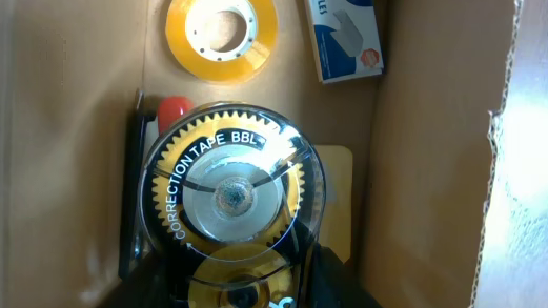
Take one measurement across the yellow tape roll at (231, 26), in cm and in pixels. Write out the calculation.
Physical span ≈ 5.5 cm
Opposite edges: (166, 26), (277, 26)
Apparent span = 277 − 166 = 111 px
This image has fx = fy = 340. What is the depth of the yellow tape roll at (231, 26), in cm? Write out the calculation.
Distance = focal length × physical span ÷ apparent span = 340 × 5.5 ÷ 111 = 16.8 cm
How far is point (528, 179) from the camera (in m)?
0.18
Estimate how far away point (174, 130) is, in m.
0.09
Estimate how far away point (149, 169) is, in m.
0.09
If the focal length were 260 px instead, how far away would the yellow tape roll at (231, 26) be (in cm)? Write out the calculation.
Distance = focal length × physical span ÷ apparent span = 260 × 5.5 ÷ 111 = 12.9 cm
